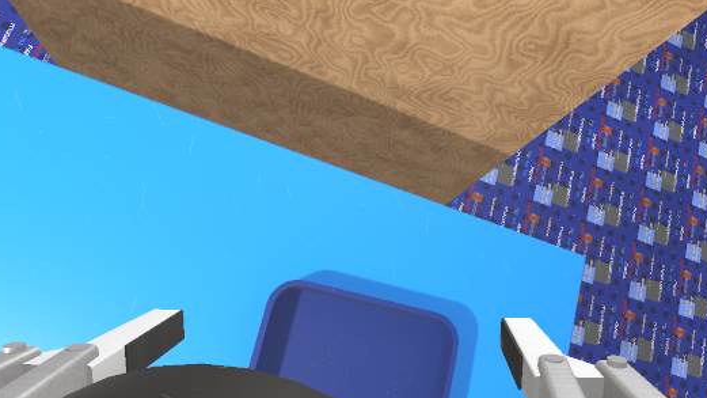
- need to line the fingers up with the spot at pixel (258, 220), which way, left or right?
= left
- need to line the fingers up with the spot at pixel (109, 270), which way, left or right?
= left
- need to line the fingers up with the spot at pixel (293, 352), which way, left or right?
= left
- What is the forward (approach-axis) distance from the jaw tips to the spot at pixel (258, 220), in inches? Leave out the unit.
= 12.8
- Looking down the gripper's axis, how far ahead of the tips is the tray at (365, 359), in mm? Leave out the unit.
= 306
